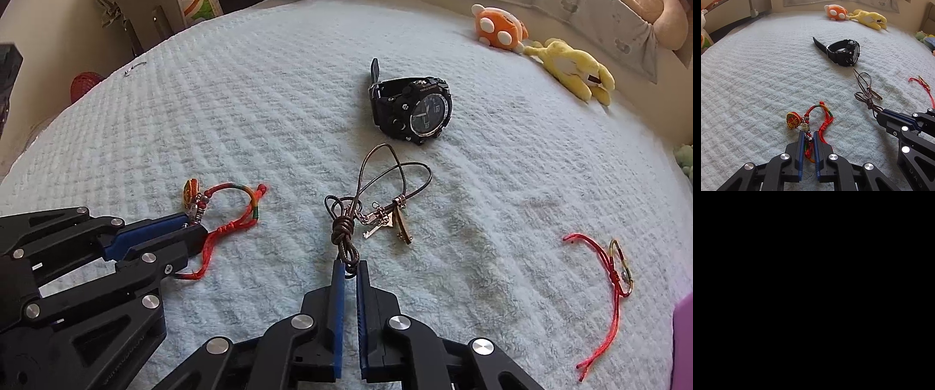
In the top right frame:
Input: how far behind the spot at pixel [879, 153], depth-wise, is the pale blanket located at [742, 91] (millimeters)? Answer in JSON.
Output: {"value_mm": 58}
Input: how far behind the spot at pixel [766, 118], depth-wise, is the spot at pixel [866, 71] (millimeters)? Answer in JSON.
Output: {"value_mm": 77}
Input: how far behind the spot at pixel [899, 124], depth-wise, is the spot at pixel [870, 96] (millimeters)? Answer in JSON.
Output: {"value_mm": 61}
